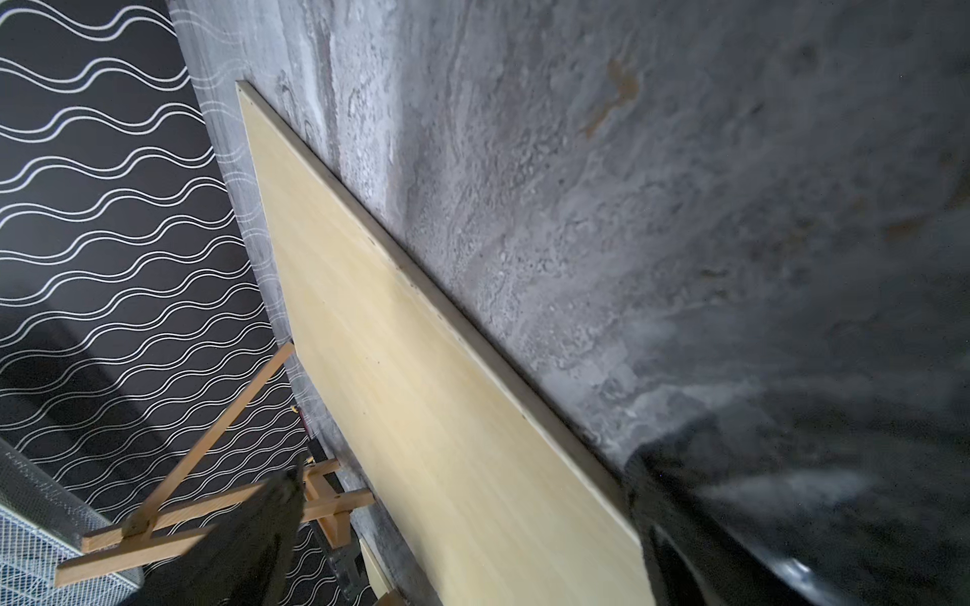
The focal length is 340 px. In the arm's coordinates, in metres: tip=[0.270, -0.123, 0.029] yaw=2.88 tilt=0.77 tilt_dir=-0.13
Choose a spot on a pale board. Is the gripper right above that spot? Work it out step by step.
Pale board: at (500, 499)
Spot straight below the gripper: (529, 429)
Offset right in the picture ≈ -0.010 m
Offset up in the picture ≈ -0.055 m
Picture right, in the arm's axes = (cos(yaw), sin(yaw)) = (cos(2.88), sin(2.88)) = (-0.966, 0.259)
Picture up, in the arm's axes = (-sin(yaw), cos(yaw)) = (-0.259, -0.966)
Move = offset right × picture right + offset up × picture up = -0.010 × (-0.966, 0.259) + (-0.055) × (-0.259, -0.966) = (0.024, 0.051) m
New position = tip + move = (0.270, -0.123) + (0.024, 0.051) = (0.294, -0.072) m
Distance to move = √(0.024² + 0.051²) = 0.056 m
Lined up (within 0.02 m)? 0.056 ≥ 0.02, so no
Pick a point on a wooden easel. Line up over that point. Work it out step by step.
Wooden easel: at (328, 508)
Spot straight below the gripper: (529, 429)
Offset right in the picture ≈ -0.211 m
Offset up in the picture ≈ -0.282 m
Picture right, in the arm's axes = (cos(yaw), sin(yaw)) = (cos(2.88), sin(2.88)) = (-0.966, 0.259)
Picture up, in the arm's axes = (-sin(yaw), cos(yaw)) = (-0.259, -0.966)
Move = offset right × picture right + offset up × picture up = -0.211 × (-0.966, 0.259) + (-0.282) × (-0.259, -0.966) = (0.277, 0.218) m
New position = tip + move = (0.270, -0.123) + (0.277, 0.218) = (0.547, 0.095) m
Distance to move = √(0.277² + 0.218²) = 0.352 m
Lined up to begin with (within 0.02 m)? 0.352 ≥ 0.02, so no
